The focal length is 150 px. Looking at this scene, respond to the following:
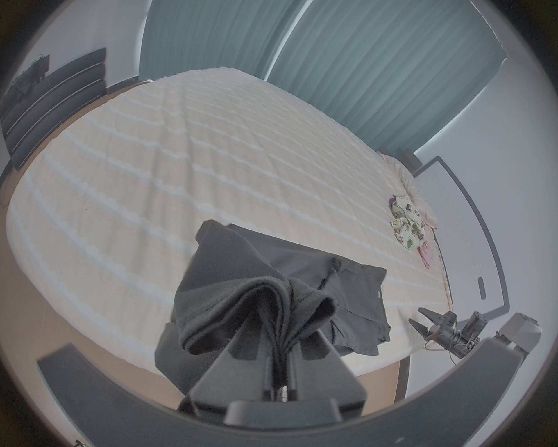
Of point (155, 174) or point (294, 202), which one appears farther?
point (294, 202)

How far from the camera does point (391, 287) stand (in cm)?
36.5

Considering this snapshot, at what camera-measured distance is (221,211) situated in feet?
0.808

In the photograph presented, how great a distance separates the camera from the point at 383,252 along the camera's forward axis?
42.0cm

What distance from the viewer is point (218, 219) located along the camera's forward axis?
0.778ft

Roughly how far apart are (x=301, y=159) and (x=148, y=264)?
0.453m

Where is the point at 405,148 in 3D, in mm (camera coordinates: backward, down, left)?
(-1354, -905, -1525)

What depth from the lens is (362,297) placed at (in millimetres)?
269

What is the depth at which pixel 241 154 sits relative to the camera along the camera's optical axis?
338 mm

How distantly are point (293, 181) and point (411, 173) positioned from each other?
1686 millimetres

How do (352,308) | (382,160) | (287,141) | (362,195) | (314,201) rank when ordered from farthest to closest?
(382,160), (362,195), (287,141), (314,201), (352,308)

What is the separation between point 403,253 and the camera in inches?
19.34

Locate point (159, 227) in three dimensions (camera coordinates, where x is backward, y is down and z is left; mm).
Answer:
(-186, 5, 175)

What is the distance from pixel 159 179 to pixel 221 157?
13.8 cm

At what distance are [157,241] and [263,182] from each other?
23.3cm

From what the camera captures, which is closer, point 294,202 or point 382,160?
point 294,202

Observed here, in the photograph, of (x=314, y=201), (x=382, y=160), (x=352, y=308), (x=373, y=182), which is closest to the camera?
(x=352, y=308)

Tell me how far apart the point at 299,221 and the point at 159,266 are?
0.261m

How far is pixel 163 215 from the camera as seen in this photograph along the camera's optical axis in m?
0.196

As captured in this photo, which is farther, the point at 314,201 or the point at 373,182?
the point at 373,182

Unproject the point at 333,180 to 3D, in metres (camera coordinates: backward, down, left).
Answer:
(-0.472, -0.144, -0.183)

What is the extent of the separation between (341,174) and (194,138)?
1.621 feet

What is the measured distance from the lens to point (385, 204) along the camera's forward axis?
610 mm
